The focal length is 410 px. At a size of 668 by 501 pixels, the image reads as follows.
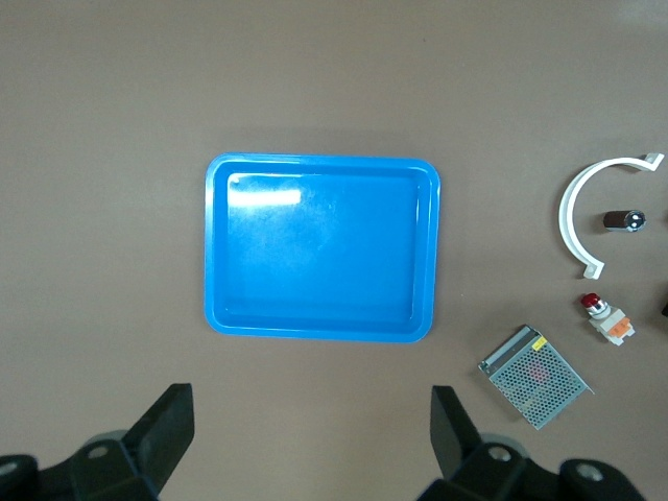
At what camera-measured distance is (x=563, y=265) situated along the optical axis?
60.7 centimetres

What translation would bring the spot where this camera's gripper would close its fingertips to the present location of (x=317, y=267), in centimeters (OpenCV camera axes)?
(-1.9, -4.3, 45.0)

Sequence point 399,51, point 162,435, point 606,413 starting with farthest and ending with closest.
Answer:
point 606,413, point 399,51, point 162,435

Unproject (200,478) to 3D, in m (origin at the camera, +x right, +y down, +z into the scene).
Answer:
(-0.221, 0.362, 0.650)

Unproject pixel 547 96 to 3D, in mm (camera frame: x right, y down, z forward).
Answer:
(306, -231, 585)

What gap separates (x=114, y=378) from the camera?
63.7 cm

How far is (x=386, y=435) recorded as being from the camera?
2.092 feet

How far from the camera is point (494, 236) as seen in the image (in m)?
0.605

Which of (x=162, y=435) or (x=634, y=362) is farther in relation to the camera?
(x=634, y=362)

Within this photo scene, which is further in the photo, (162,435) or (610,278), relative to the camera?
(610,278)

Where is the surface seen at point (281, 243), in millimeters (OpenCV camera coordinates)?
(-85, -17, 612)

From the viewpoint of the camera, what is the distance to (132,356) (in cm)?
63.3

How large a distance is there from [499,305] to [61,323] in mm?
682

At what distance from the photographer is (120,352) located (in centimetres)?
63.3

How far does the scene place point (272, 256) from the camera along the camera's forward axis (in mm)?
614

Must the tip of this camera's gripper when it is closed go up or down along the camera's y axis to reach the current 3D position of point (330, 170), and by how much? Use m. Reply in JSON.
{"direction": "up", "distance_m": 0.185}

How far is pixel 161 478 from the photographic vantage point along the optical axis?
12.3 cm

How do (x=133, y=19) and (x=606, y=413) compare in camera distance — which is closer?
(x=133, y=19)

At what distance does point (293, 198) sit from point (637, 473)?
0.690m

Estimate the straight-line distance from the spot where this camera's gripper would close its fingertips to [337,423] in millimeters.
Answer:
515

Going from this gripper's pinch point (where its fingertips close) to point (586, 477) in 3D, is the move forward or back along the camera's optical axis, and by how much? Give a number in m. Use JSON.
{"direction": "back", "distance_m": 0.071}

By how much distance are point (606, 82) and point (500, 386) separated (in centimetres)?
46.8

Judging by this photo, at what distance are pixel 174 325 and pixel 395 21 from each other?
1.841 ft

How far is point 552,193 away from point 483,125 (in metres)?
0.144

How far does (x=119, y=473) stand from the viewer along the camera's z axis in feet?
0.310

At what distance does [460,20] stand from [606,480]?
634mm

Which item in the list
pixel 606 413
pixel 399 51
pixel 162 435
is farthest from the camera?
pixel 606 413
